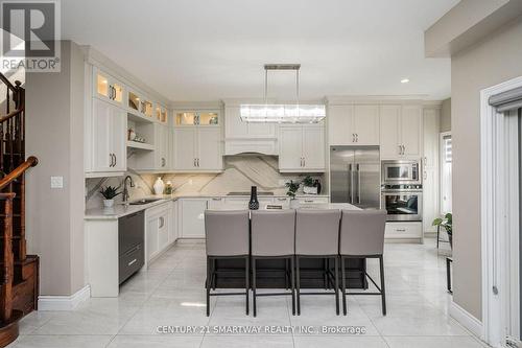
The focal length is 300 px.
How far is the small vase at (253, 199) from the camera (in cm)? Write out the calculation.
Edges: (253, 185), (253, 210)
Real size ≈ 28.4 cm
Apparent size = 210 - 185 = 25 px
Depth = focal length * real size / apparent size = 300 * 28.4 / 25 = 340.8 cm
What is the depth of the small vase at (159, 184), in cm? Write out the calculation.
Edges: (159, 176), (159, 195)
Real size ≈ 35.7 cm
Apparent size = 195 - 176 = 19 px
Depth = focal length * real size / apparent size = 300 * 35.7 / 19 = 563.7 cm
